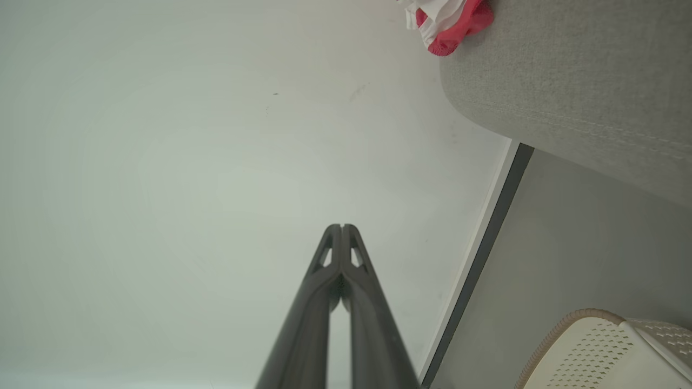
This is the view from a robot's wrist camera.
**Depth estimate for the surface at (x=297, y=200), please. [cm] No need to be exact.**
64

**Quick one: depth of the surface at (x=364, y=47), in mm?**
504

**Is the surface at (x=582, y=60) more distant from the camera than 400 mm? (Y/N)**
N

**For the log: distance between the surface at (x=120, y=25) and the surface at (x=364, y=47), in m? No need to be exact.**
0.45

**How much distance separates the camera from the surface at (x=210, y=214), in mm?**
642

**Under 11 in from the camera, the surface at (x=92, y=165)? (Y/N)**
N

